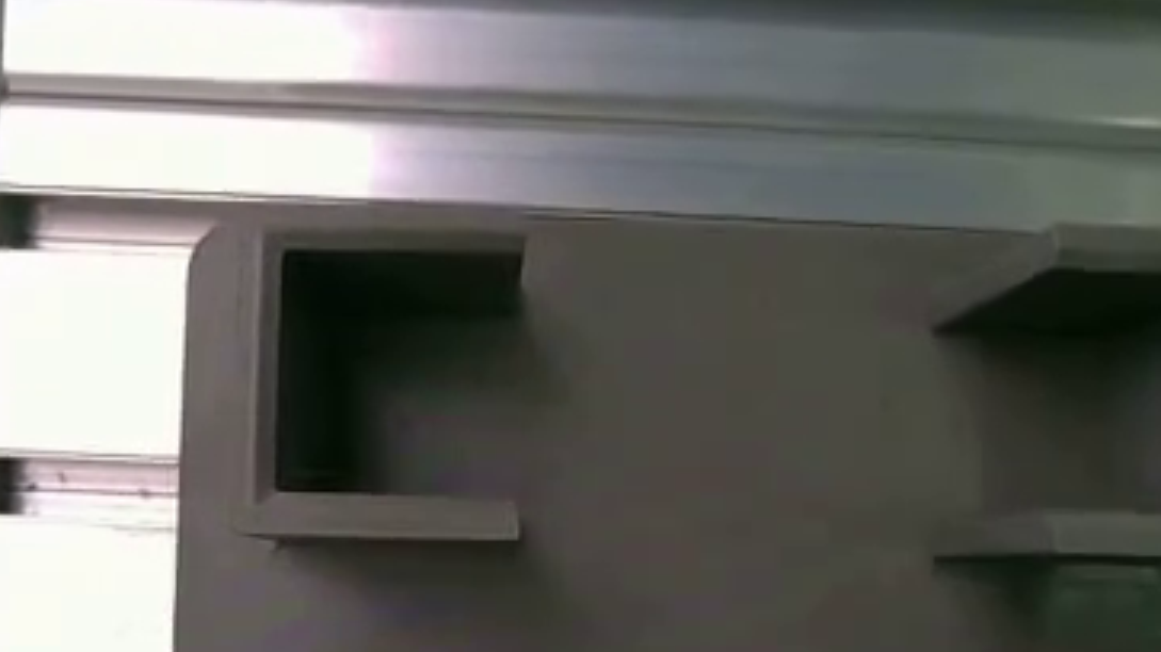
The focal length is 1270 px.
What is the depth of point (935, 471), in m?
0.183
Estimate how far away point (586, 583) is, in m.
0.183
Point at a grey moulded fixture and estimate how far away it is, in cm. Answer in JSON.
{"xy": [1143, 365], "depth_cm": 17.3}
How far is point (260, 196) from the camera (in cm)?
19.2
